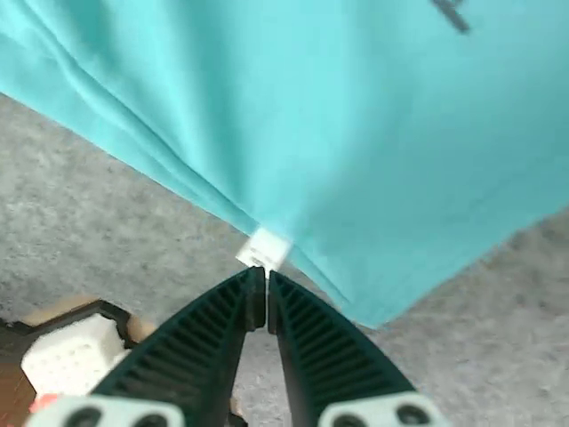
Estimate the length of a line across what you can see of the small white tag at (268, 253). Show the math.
Physical span ≈ 1.6 cm
Endpoints: (247, 241), (282, 262)
Span in the image = √((282 − 247)² + (262 − 241)²) = 41 px
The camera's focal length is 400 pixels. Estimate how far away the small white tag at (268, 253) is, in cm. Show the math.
Distance from the camera = focal length × physical span ÷ span in the image = 400 × 1.6 ÷ 41 = 15.6 cm
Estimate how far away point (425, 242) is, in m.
0.16
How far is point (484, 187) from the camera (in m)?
0.14
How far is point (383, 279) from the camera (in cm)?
17.0
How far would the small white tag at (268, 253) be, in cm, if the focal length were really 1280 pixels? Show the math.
Distance from the camera = focal length × physical span ÷ span in the image = 1280 × 1.6 ÷ 41 = 50.0 cm
